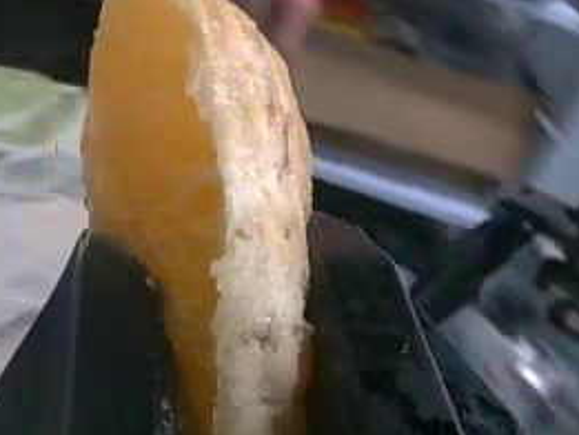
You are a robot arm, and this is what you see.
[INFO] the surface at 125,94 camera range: 0.08 m.
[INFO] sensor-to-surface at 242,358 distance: 0.07 m.
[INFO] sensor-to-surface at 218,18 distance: 0.08 m.
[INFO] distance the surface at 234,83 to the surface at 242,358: 0.02 m.
